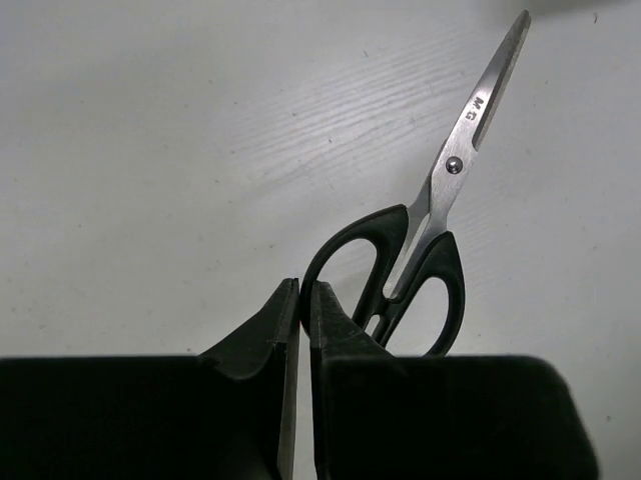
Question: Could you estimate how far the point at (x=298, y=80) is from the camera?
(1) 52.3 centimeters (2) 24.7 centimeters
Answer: 2

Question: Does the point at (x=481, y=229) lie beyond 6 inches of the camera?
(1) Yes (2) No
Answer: 1

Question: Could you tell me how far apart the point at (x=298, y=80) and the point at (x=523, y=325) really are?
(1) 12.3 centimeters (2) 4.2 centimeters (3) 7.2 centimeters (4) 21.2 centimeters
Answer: 4

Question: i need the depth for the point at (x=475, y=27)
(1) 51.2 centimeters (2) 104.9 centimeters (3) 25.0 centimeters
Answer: 3

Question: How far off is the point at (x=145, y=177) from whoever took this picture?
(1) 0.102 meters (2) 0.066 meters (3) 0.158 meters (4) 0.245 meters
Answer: 4

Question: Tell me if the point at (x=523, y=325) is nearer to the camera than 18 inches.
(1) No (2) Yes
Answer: 2

